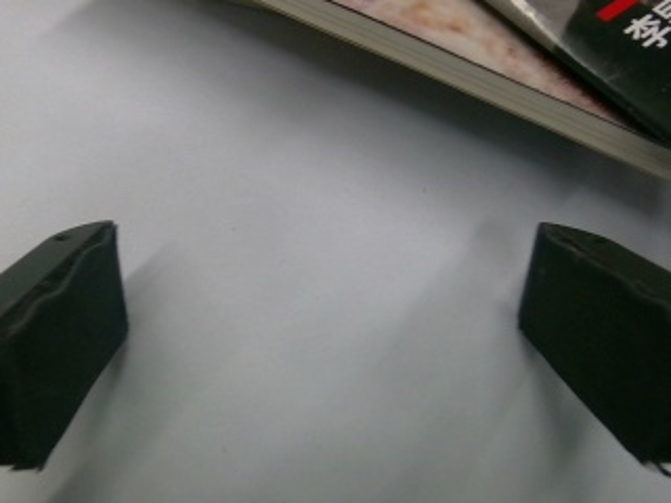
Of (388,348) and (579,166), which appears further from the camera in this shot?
(579,166)

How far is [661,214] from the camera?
0.119m

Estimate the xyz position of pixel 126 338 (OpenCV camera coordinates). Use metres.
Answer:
(-0.045, 0.019, 0.095)

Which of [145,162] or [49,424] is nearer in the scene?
[49,424]

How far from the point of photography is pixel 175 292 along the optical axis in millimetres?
100

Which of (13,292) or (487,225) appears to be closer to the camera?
(13,292)

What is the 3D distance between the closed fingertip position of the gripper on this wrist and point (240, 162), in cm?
3.8

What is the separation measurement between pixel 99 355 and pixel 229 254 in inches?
1.44

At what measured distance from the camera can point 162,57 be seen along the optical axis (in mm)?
125

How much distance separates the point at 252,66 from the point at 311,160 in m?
0.035

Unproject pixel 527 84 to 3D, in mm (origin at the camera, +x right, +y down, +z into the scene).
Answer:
(37, -33, 93)

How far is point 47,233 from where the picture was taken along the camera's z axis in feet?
0.335

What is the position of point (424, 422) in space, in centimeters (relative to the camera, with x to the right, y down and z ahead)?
(1.8, 3.5, 9.4)

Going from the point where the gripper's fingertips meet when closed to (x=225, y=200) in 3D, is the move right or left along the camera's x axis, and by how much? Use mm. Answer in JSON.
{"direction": "left", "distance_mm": 26}

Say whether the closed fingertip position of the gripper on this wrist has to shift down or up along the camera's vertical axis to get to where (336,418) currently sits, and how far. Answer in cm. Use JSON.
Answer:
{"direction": "down", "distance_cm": 2.7}

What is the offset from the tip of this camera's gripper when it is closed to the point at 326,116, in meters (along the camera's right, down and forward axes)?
(-0.001, -0.043, 0.008)

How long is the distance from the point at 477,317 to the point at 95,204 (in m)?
0.094

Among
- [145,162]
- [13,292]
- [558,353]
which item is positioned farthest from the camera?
[145,162]

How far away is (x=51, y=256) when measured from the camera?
7.0 cm

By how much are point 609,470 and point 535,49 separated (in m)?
0.085

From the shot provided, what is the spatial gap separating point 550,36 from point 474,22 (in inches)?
0.59

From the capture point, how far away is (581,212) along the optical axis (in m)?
0.117

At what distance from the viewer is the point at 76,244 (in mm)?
74

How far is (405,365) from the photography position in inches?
3.87

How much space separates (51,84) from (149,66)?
28 millimetres

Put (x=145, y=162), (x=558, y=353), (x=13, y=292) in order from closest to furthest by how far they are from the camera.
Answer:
(x=13, y=292) → (x=558, y=353) → (x=145, y=162)

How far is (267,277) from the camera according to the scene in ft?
0.338
